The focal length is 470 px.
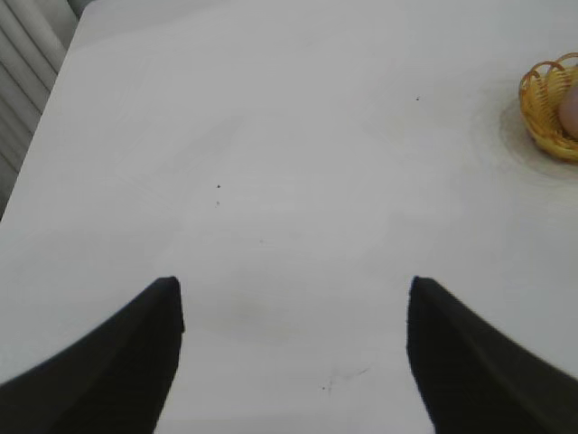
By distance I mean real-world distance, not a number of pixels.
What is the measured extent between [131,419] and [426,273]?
1.052 ft

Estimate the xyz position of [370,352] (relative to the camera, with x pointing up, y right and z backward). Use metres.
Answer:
(-0.107, 0.055, -0.341)

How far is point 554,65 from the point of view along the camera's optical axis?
0.463 metres

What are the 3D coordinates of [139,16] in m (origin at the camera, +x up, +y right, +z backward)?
(0.239, -0.197, -0.597)

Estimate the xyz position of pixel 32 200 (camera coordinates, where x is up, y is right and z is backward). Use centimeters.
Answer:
(0.4, -24.4, -43.6)

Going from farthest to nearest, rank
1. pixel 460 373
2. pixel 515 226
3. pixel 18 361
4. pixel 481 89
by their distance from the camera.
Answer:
pixel 481 89 → pixel 515 226 → pixel 18 361 → pixel 460 373

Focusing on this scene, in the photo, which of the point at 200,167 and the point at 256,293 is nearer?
the point at 256,293

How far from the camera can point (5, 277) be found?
39.1 cm

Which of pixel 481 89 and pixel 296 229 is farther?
pixel 481 89

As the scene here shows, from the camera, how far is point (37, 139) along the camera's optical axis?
48.2cm

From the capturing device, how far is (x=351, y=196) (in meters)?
0.420

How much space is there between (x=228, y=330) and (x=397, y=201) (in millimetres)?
183

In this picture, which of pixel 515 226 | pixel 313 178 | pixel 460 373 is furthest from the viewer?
pixel 313 178

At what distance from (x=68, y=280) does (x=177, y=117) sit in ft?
0.644

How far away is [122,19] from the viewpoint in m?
0.595

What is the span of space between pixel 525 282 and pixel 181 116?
357 mm

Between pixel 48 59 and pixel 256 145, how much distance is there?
0.369 meters

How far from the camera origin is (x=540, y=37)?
0.534 metres

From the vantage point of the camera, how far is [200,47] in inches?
21.82

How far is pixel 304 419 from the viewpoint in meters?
0.318

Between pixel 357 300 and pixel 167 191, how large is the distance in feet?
0.659

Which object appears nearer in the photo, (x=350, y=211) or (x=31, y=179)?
(x=350, y=211)

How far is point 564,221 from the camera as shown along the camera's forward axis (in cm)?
39.2
